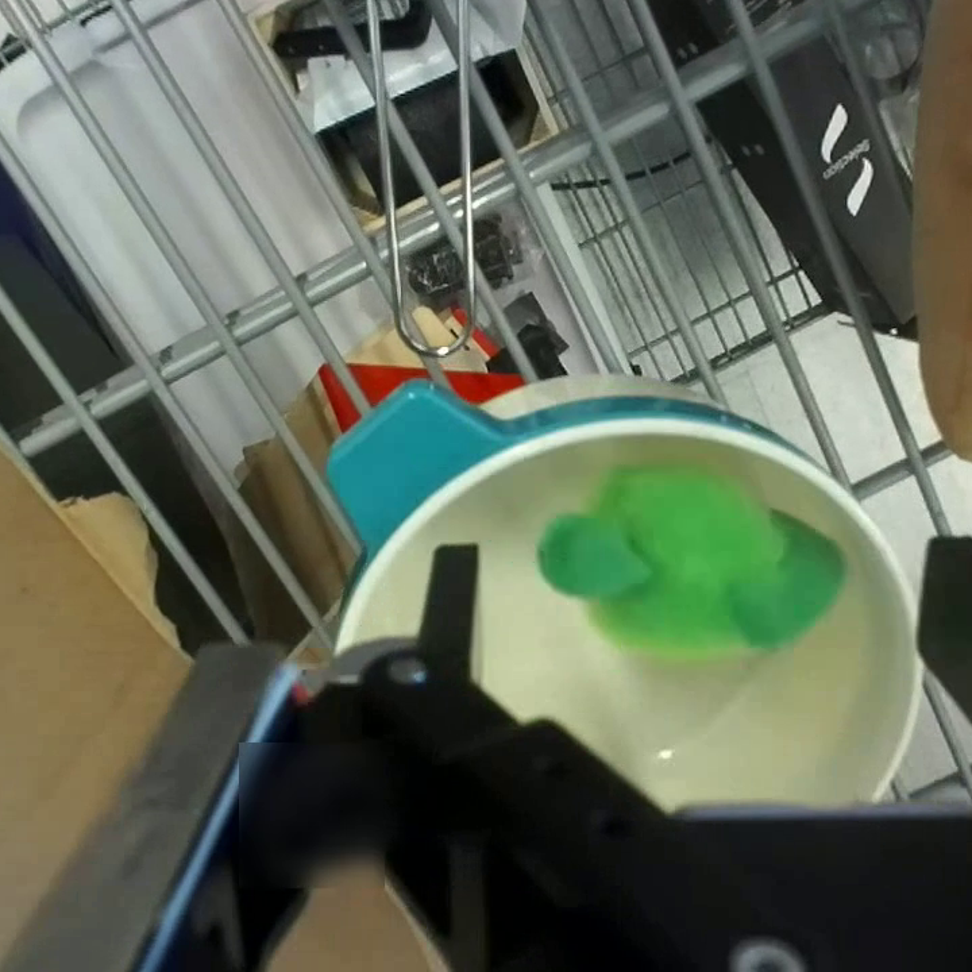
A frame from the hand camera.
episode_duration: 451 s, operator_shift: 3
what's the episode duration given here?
451 s

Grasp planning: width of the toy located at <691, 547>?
54 millimeters.

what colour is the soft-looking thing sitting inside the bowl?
It's green, with a brighter green middle and darker green ends.

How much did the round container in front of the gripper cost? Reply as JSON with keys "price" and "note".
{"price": null, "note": "can't tell the price from a photo"}

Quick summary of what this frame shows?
A black gripper is over a round cream-lined container with a teal handle and a green object inside, in front of a metal wire rack with assorted boxes and items behind it.

